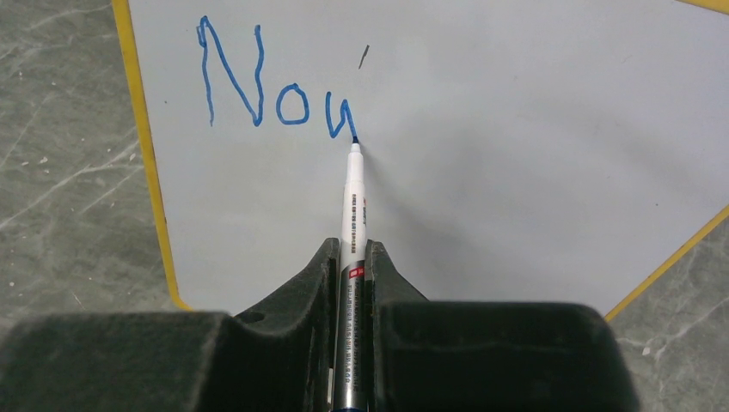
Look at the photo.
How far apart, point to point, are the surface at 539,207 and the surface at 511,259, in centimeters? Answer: 4.7 centimeters
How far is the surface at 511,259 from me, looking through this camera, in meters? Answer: 0.256 meters
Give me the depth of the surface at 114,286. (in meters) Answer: 0.301 meters
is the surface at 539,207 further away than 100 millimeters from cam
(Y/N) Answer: Y
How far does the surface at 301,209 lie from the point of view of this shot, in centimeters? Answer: 22.5 centimeters
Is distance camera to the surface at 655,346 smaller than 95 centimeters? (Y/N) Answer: Y
